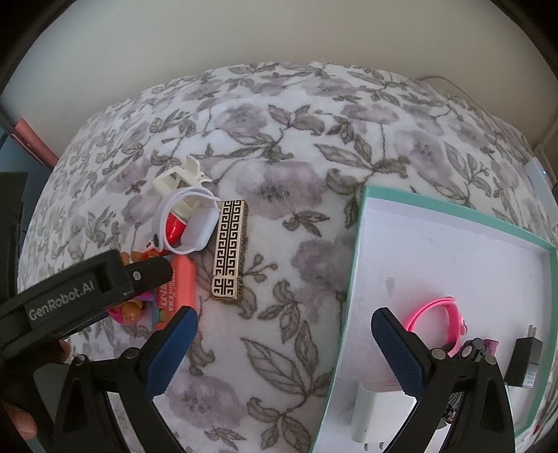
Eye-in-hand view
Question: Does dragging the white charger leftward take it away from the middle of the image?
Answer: no

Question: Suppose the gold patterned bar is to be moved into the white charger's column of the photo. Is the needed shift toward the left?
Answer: no

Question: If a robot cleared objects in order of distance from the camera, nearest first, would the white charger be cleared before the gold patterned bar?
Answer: yes

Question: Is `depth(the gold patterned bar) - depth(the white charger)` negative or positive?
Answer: positive

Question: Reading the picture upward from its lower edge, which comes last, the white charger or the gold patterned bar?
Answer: the gold patterned bar

